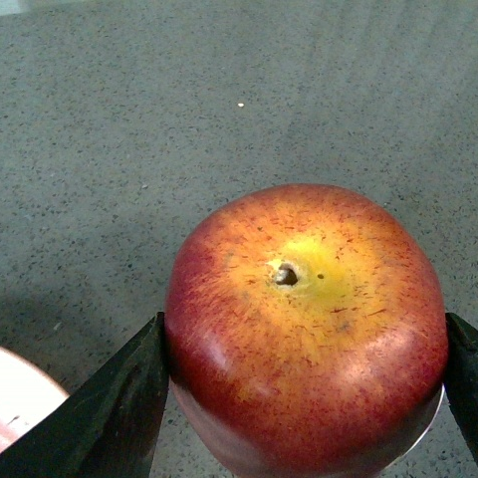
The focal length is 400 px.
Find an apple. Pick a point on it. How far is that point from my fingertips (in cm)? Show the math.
Where the fingertips would meet: pixel (299, 328), depth ≈ 10.2 cm
Apple: pixel (306, 326), depth ≈ 7.8 cm
Forward = object depth − fingertip depth = 7.8 − 10.2 = -2.4 cm
Right of the fingertips ≈ -0.1 cm
Down from the fingertips ≈ -0.5 cm
Straight-line distance = √(forward² + right² + down²) = √((-2.4)² + (-0.1)² + (-0.5)²) = 2.5 cm
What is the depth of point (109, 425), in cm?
6.8
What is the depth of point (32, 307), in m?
0.209
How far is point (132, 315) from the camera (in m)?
0.215
